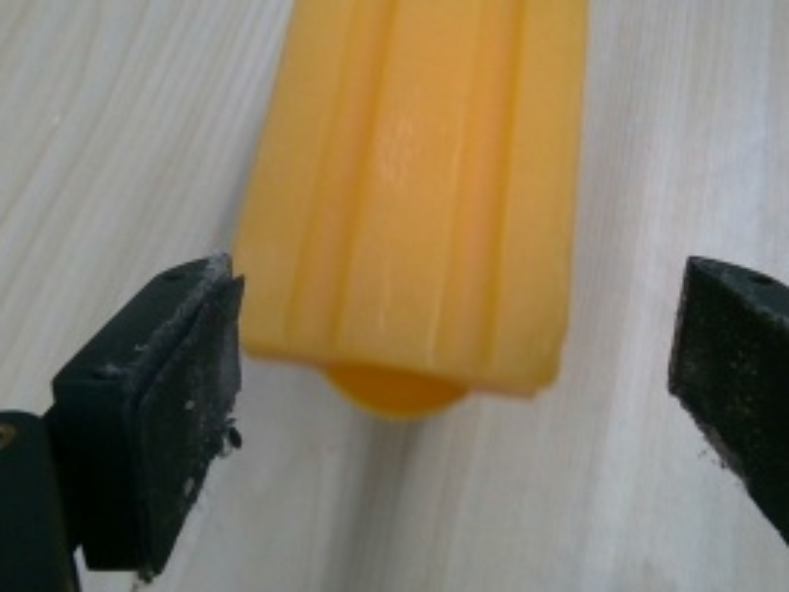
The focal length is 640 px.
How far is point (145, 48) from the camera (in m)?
0.260
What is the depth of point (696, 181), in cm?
22.9
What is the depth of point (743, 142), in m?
0.233
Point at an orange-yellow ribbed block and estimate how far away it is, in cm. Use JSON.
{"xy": [407, 234], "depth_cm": 13.2}
